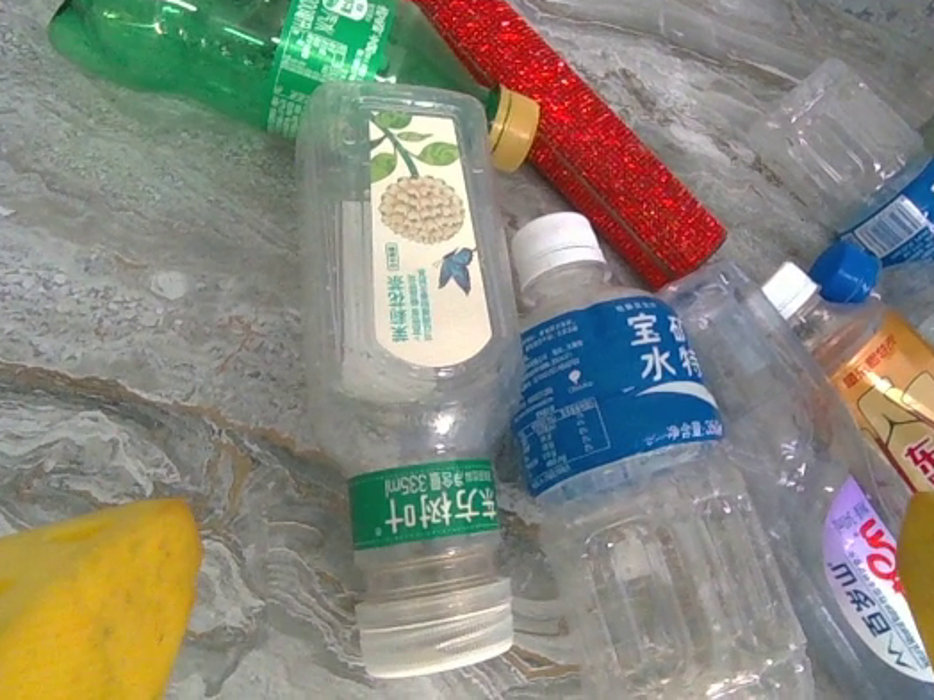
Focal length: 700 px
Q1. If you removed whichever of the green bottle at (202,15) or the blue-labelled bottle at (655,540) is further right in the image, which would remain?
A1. The green bottle

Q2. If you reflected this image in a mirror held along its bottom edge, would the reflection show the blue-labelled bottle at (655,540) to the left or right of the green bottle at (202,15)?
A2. Right

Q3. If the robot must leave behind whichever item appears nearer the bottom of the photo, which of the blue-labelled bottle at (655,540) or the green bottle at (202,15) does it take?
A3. The green bottle

